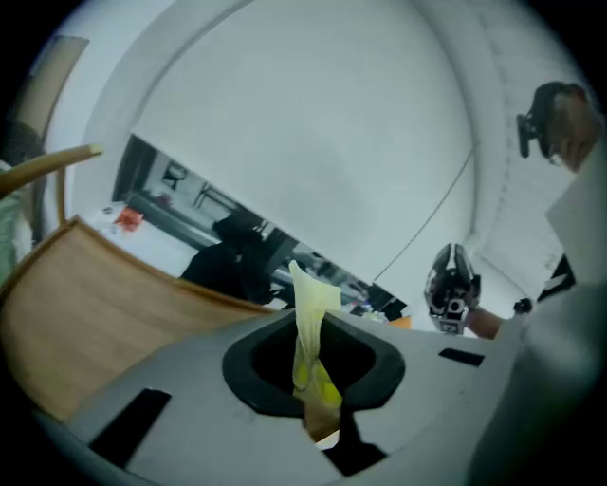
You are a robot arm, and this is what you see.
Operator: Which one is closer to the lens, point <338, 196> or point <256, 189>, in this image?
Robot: Point <256, 189>
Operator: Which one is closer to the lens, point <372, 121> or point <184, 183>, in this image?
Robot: Point <372, 121>
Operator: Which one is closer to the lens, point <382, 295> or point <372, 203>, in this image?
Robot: Point <372, 203>
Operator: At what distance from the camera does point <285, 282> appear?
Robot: 92.4 cm
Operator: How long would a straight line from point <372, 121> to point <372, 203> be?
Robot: 40.6 cm
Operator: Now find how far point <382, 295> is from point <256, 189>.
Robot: 193.9 cm
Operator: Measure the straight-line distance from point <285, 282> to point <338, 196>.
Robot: 62.4 cm
